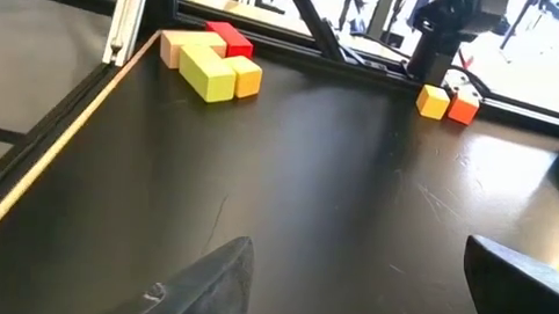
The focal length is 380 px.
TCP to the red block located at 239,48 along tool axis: 363 mm
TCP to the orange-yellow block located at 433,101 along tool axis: 407 mm
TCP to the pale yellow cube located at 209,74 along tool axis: 283 mm
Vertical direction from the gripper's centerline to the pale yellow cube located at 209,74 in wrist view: up
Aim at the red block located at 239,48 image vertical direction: up
